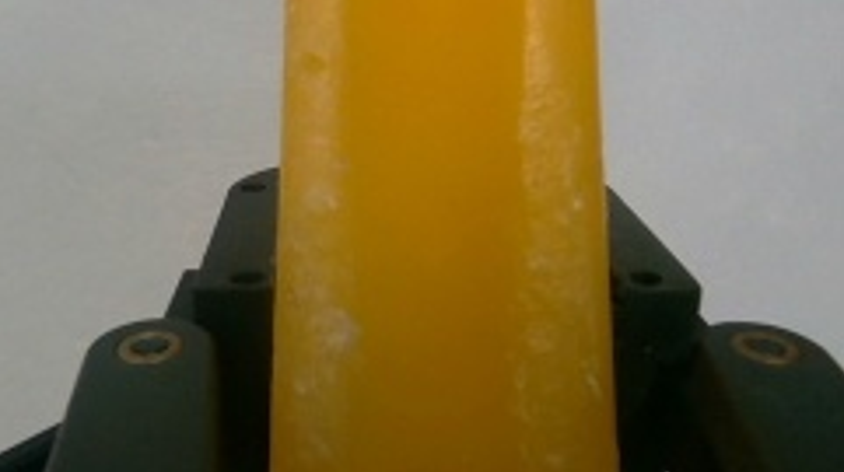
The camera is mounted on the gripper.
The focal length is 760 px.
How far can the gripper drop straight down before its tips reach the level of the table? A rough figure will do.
The tips are 6 centimeters up.
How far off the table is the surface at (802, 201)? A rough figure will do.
It's 0 centimeters up.
